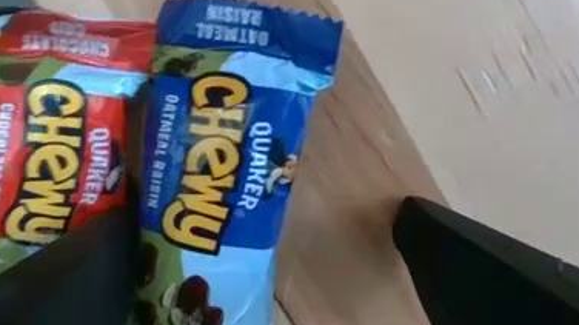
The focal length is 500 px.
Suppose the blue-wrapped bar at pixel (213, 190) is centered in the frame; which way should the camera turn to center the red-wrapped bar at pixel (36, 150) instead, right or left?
Left.
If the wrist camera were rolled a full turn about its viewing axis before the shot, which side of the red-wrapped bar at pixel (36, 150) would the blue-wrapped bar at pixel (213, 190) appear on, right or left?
Right.
